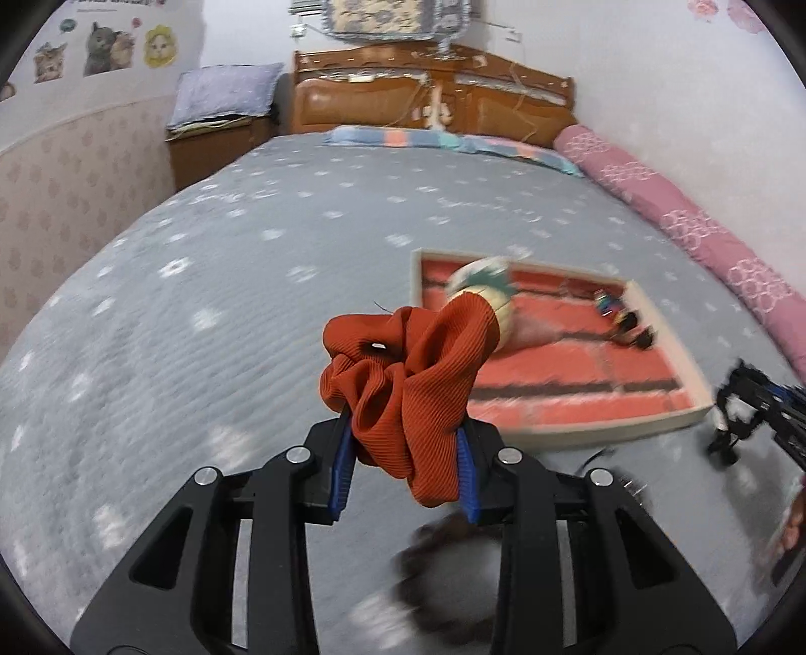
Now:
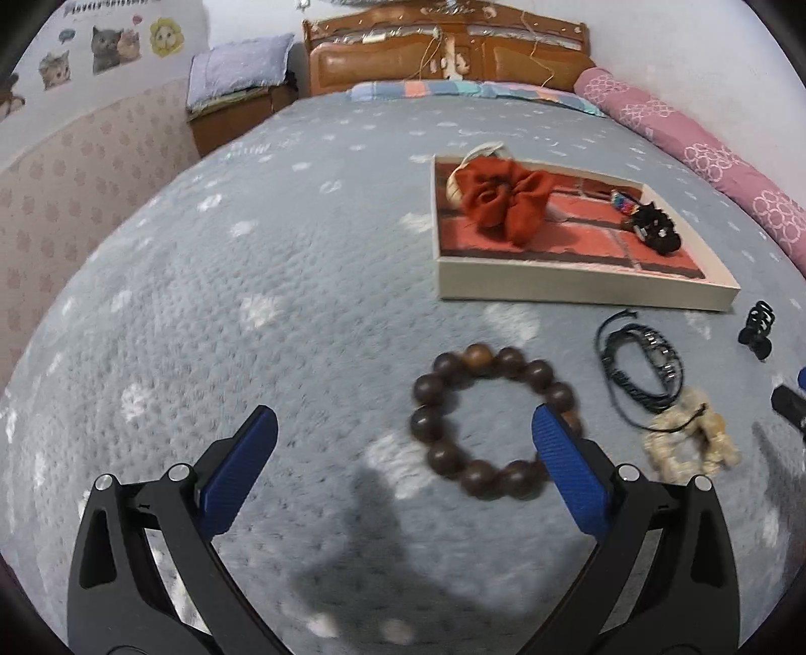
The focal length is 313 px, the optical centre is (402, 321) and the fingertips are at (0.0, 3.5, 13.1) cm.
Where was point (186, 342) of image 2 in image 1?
[153, 476]
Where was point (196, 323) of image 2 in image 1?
[162, 452]
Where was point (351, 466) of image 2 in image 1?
[340, 622]
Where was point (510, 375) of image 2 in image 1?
[491, 541]
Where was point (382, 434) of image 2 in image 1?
[368, 595]
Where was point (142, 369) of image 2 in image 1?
[111, 490]
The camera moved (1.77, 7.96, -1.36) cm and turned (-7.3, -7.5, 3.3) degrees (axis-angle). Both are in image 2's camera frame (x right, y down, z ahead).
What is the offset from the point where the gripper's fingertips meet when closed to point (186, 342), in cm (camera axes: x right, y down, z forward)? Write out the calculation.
Same point in image 1: (153, 476)
Lens distortion: too large to triangulate
Estimated depth ~ 19.8 cm
Right of the camera ~ -16.7 cm
Down from the camera ~ 1.7 cm
From the fingertips = (right, down, depth) - fingertips = (-16.7, 1.7, 19.8) - (0.0, 3.5, 13.1) = (-16.7, -1.8, 6.7) cm
Is that point where the fingertips would close? no
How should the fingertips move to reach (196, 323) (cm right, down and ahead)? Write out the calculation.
Same point in image 1: (162, 452)
Lens distortion: too large to triangulate
Estimated depth ~ 21.2 cm
Right of the camera ~ -16.7 cm
Down from the camera ~ 0.2 cm
From the fingertips = (right, down, depth) - fingertips = (-16.7, 0.2, 21.2) - (0.0, 3.5, 13.1) = (-16.7, -3.3, 8.1) cm
Is that point where the fingertips would close? no
